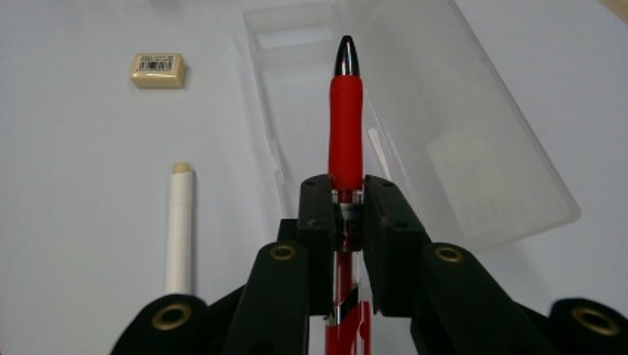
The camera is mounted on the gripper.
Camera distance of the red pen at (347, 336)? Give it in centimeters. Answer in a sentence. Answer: The depth at the red pen at (347, 336) is 8.0 cm.
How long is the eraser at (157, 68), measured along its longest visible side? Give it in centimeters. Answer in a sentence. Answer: The true length of the eraser at (157, 68), not its pixel size, is 3.5 cm.
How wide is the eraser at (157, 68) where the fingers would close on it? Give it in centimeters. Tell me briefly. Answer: The eraser at (157, 68) has a width of 2.4 cm.
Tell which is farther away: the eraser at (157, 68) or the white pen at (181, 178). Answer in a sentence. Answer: Between the eraser at (157, 68) and the white pen at (181, 178), the one lying at greater depth is the eraser.
